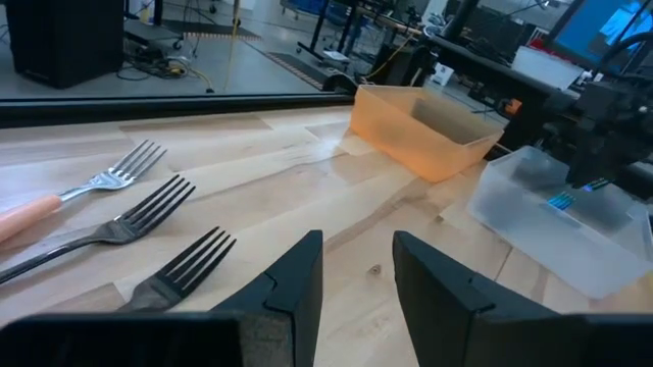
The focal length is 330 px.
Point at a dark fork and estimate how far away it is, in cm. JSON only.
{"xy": [161, 291], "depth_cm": 19.5}
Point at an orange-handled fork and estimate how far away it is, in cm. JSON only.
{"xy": [137, 162], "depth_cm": 28.6}
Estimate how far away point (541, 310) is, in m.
0.059
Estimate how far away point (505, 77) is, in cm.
96.5
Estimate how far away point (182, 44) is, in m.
3.293
